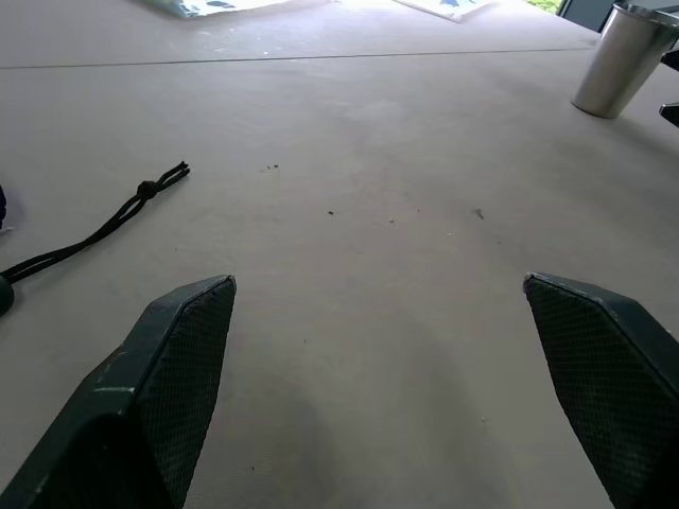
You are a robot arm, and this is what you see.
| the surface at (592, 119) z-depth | 13.7 in. |
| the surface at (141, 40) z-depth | 10.8 in. |
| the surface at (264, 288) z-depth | 5.9 in. |
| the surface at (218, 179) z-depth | 7.4 in. |
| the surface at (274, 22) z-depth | 13.9 in. |
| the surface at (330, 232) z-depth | 7.0 in. |
